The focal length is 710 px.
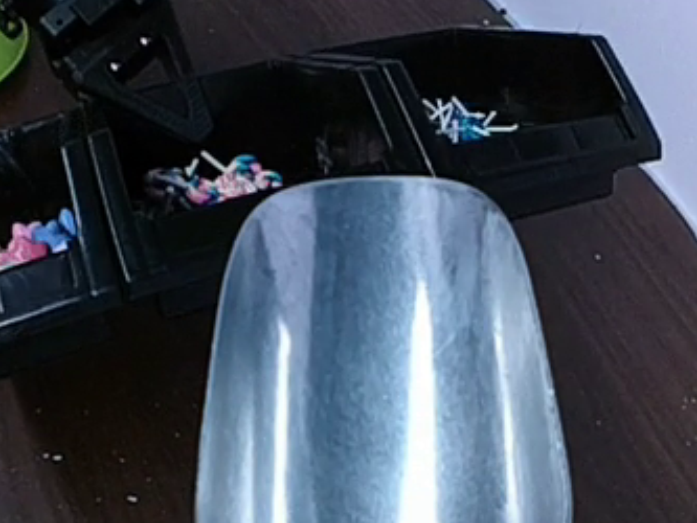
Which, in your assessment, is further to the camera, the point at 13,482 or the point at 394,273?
the point at 13,482

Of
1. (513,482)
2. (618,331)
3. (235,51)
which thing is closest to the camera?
(513,482)

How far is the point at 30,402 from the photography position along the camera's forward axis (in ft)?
1.28

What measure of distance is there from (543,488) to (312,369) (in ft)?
0.16

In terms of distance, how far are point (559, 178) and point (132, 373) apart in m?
0.27

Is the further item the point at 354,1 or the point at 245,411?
the point at 354,1

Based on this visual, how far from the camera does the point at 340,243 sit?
149 millimetres

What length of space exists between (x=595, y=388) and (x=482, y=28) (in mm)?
269

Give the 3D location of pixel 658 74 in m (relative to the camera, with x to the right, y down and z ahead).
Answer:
(0.303, -0.191, 0.643)

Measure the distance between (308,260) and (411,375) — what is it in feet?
0.11

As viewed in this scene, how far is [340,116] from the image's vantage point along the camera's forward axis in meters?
0.34

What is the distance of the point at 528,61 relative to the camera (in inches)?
14.79

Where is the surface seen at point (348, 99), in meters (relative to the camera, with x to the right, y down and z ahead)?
(0.000, -0.074, 0.319)

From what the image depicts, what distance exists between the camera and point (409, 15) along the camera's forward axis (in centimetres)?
70.9

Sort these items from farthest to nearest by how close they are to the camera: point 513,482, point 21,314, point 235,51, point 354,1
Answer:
point 354,1 > point 235,51 > point 21,314 > point 513,482

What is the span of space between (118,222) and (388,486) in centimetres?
16.5

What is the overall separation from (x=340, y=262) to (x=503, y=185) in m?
0.16

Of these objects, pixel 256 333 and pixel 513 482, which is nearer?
pixel 513 482

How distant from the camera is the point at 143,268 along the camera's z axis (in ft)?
0.80

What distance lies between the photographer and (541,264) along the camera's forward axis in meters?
0.55

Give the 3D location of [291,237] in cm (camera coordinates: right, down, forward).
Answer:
(-1.2, -0.5, 14.8)

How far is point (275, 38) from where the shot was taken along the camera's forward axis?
0.63 metres

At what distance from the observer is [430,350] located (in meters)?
0.13
